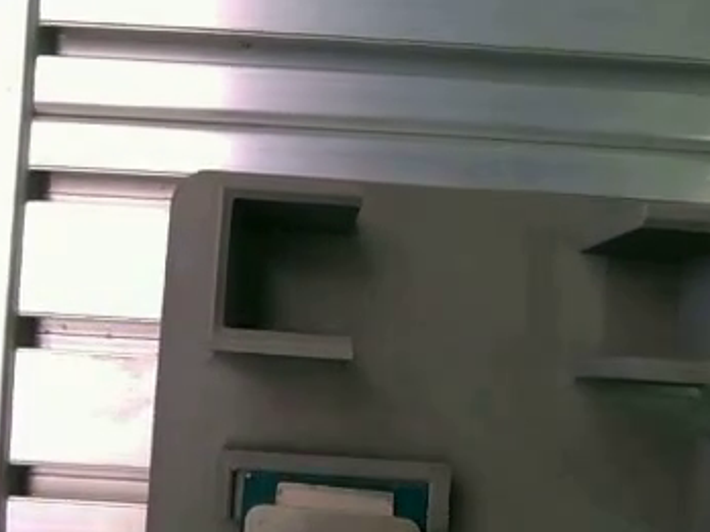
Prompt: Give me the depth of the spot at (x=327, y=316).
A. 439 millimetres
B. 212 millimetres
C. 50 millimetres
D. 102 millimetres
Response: B.

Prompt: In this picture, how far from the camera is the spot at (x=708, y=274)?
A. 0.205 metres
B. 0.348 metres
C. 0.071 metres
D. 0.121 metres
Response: A.

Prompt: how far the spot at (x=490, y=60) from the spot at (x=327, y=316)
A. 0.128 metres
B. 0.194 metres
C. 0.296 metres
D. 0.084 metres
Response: D.

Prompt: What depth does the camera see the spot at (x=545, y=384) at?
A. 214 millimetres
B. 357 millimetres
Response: A.

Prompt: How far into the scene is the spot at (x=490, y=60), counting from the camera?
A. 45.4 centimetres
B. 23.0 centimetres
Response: B.

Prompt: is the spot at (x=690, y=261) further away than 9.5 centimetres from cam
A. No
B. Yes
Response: B.

